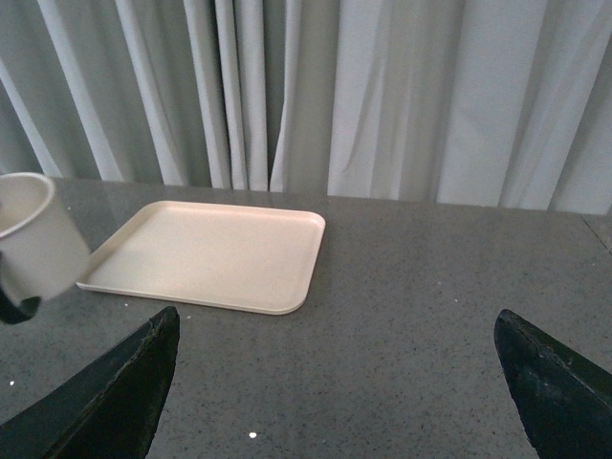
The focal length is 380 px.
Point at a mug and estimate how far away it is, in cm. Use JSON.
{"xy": [43, 248], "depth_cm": 35.1}
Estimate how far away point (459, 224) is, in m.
0.601
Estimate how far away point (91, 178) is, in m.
0.791
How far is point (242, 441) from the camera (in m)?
0.313
